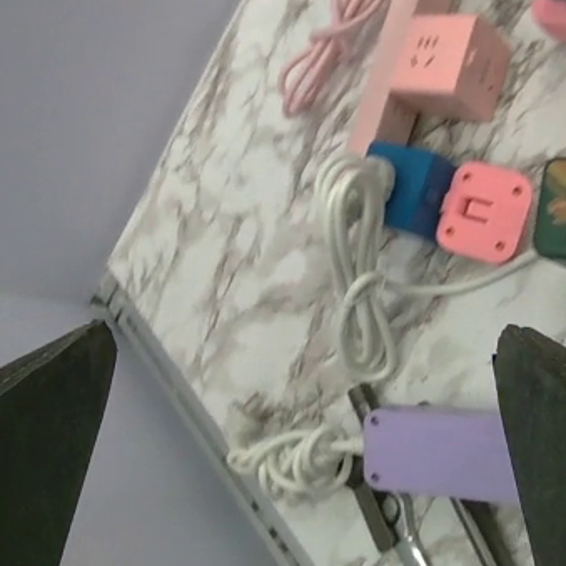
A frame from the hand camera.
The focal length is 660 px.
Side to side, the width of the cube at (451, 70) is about 8 centimeters.
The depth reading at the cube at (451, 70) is 45 centimeters.
